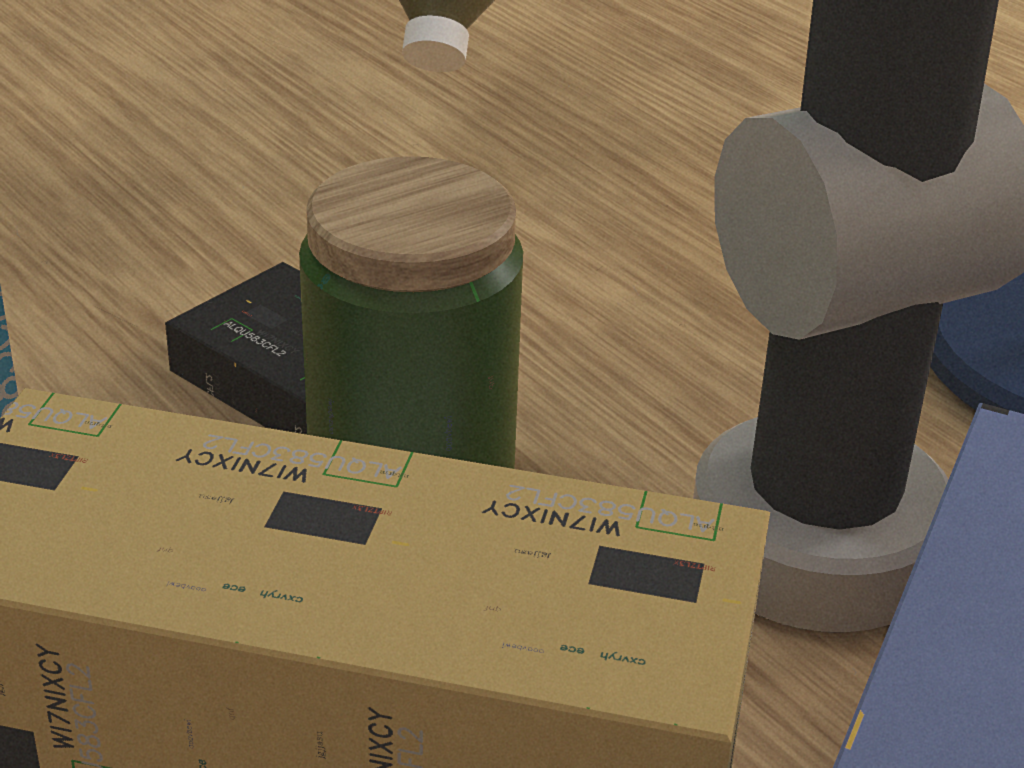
The distance from the camera to the jar seen at x=413, y=309 is 59.2 cm.
From the viewpoint of this photo, pixel x=253, y=692 is 29.9 cm away.
When pixel x=901, y=589 and pixel x=70, y=169 are compared by distance to the camera, the closer is pixel x=901, y=589.
Measured point to point, the jar seen at x=413, y=309 and pixel x=406, y=433 are 5.2 cm apart.
From the camera's viewpoint, the closer of pixel x=224, y=363 and pixel x=406, y=433 is pixel x=406, y=433.
The distance from the camera to pixel x=416, y=492 is 32.9 cm.
